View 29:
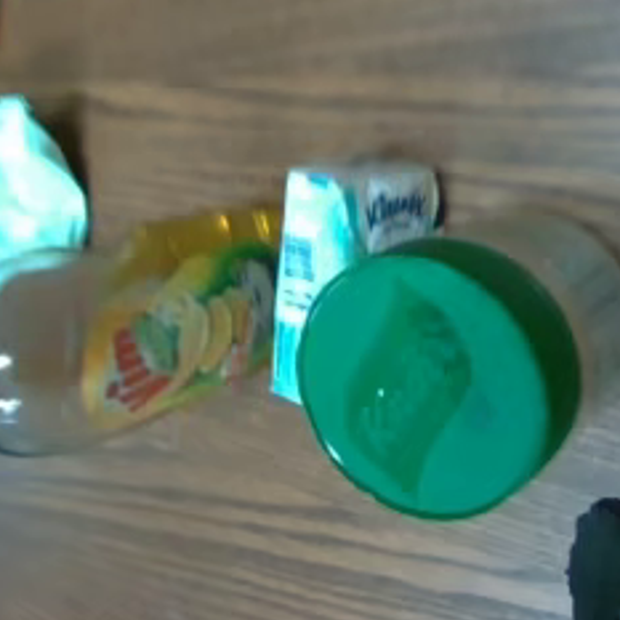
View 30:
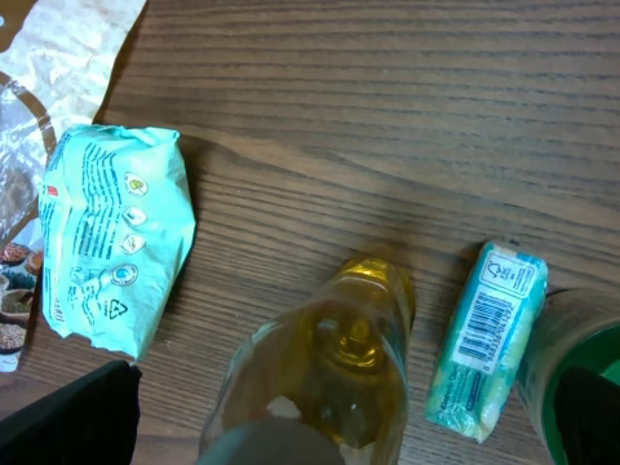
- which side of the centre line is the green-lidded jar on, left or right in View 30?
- Right
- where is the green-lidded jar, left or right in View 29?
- Right
